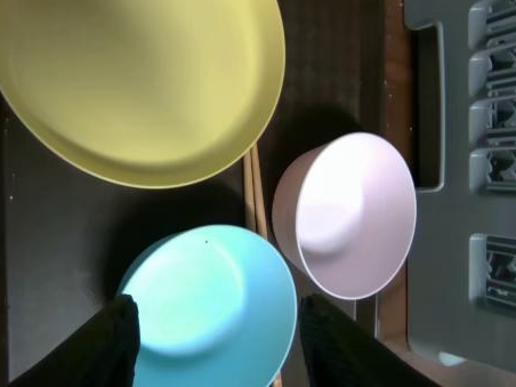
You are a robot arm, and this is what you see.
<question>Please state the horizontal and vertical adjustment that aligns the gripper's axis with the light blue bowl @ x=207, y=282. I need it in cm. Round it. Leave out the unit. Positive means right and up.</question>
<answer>-1, -11</answer>
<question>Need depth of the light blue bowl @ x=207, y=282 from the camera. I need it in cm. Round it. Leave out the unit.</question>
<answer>26</answer>
